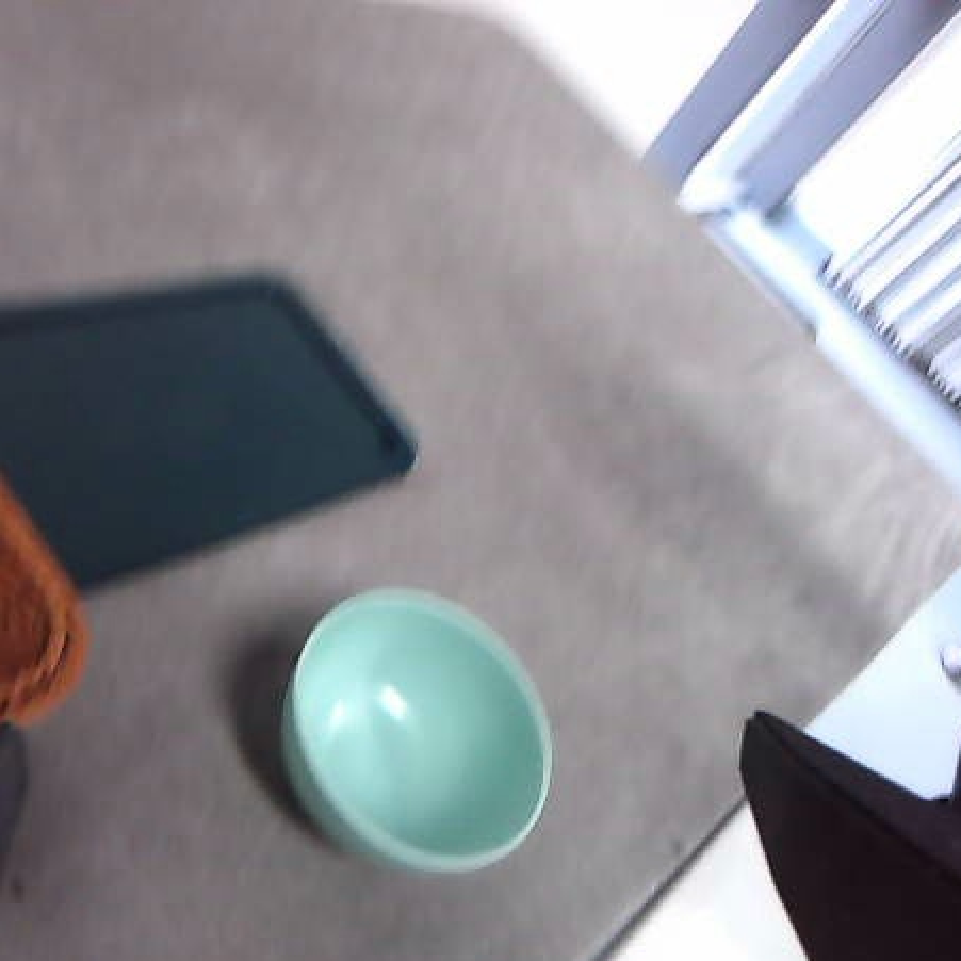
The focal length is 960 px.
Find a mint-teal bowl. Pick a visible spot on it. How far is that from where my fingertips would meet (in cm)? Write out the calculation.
Where the fingertips would meet: at (396, 745), depth ≈ 12.3 cm
Mint-teal bowl: at (418, 746), depth ≈ 44.3 cm
Forward = object depth - fingertip depth = 44.3 - 12.3 = 32.0 cm
Right of the fingertips ≈ 1.3 cm
Down from the fingertips ≈ 7.8 cm
Distance = √(forward² + right² + down²) = √(32.0² + 1.3² + 7.8²) = 33.0 cm
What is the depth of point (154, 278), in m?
0.559
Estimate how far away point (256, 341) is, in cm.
56.4
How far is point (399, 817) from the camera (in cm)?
42.0
